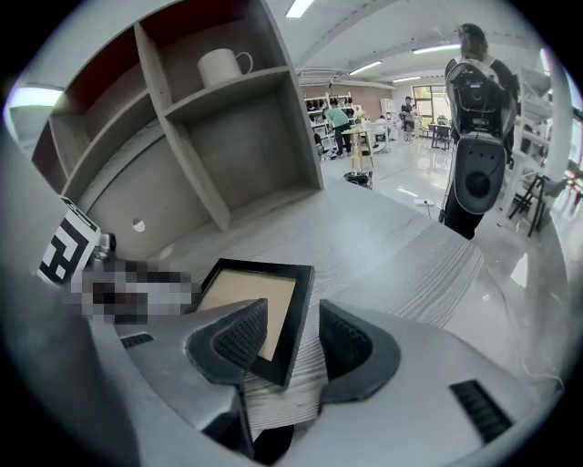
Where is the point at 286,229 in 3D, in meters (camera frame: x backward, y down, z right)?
(-0.237, -0.004, -0.012)

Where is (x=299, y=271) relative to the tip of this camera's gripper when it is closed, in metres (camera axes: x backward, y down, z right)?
(-0.046, -0.008, 0.014)

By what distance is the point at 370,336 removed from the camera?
0.05 metres

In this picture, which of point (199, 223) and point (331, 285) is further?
point (199, 223)

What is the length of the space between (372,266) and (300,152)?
31.7 centimetres

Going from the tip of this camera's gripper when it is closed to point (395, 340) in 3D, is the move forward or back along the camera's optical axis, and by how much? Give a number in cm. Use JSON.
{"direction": "back", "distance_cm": 6.3}

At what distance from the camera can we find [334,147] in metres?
3.96

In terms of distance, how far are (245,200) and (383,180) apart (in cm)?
226.4

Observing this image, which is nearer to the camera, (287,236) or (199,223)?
(287,236)

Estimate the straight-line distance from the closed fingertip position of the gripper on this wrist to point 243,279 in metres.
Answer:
0.08

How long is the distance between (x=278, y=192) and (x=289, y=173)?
78 millimetres

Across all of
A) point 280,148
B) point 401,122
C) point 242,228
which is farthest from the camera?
point 401,122

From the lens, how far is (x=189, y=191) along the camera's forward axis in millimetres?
328

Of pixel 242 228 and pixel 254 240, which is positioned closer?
pixel 254 240

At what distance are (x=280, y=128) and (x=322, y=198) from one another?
9.50 inches

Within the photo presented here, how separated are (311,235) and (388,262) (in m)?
0.11

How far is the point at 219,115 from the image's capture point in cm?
25.9

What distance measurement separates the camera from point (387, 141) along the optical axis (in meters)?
2.98

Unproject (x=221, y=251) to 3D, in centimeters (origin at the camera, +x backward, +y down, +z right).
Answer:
(-24.1, 3.7, -13.6)

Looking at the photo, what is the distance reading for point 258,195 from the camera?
410 millimetres

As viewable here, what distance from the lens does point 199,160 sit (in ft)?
0.90

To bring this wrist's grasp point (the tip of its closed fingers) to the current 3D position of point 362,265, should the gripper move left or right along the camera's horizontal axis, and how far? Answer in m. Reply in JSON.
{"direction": "right", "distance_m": 0.084}

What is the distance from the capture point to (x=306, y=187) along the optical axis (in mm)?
357

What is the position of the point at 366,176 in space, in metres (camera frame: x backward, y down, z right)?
(-1.676, -0.757, 1.002)

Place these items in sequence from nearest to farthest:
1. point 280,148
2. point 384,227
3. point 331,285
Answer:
point 331,285, point 384,227, point 280,148

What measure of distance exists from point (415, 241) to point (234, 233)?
1.023 ft

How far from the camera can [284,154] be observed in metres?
0.37
